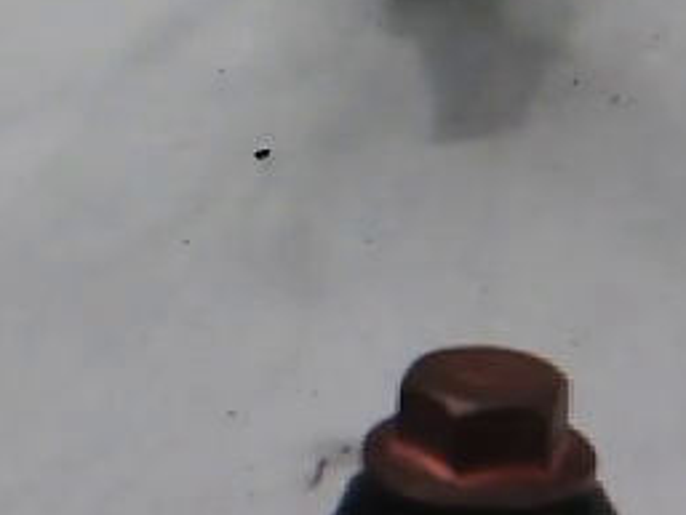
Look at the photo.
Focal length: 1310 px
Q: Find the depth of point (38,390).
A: 11.6 inches
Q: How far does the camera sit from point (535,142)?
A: 11.5 inches
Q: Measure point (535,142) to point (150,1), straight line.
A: 5.5 inches
